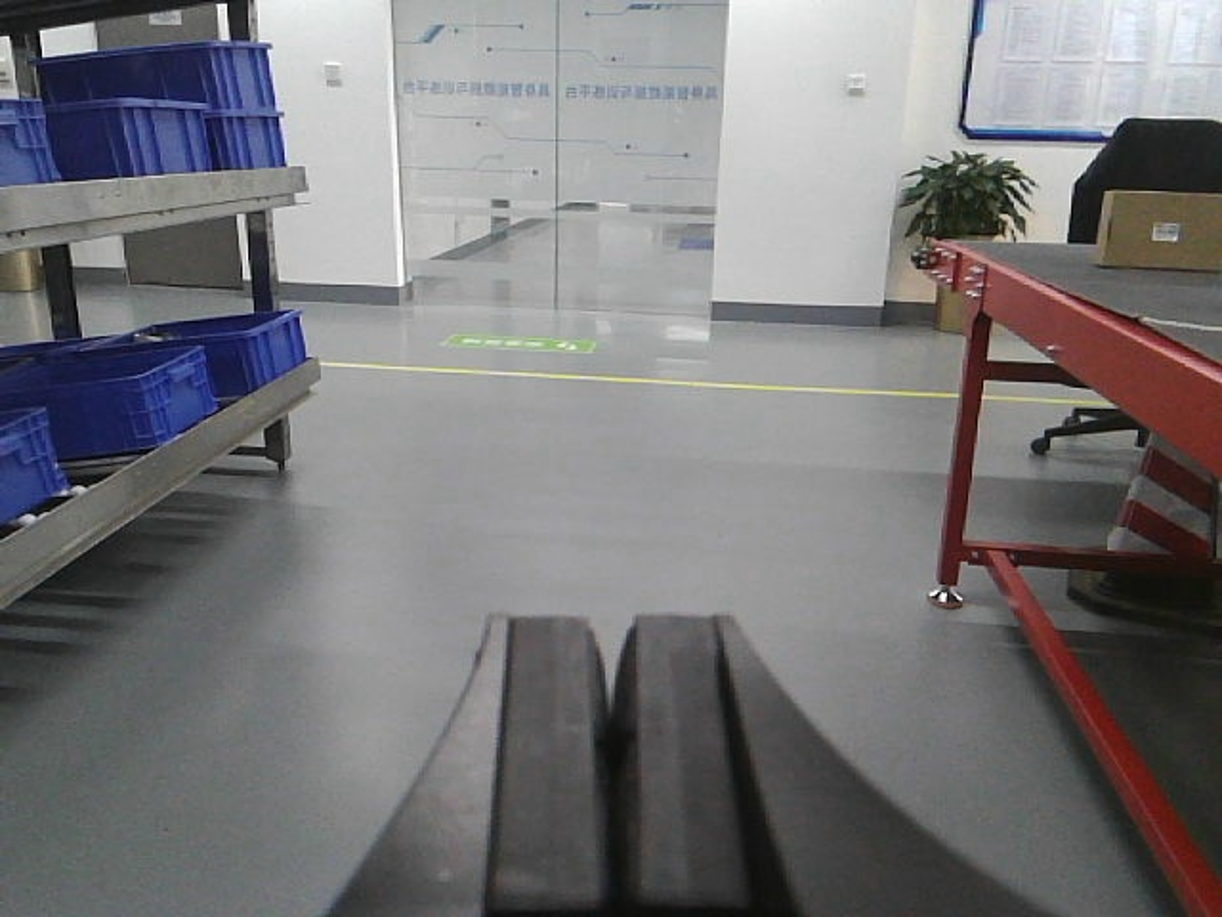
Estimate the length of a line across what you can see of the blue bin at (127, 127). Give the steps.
Actual span ≈ 14.6 cm
Edge pixels: (125, 98), (131, 176)
Apparent span = sqrt((131 - 125)^2 + (176 - 98)^2) = 78 px
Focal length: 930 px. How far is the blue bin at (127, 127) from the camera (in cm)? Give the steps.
Depth = focal length * actual span / apparent span = 930 * 14.6 / 78 = 174.1 cm
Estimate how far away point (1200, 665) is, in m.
1.87
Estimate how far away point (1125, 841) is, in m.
1.43
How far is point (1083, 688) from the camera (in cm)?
160.5
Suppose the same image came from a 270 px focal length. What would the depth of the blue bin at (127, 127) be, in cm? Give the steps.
Depth = focal length * actual span / apparent span = 270 * 14.6 / 78 = 50.5 cm
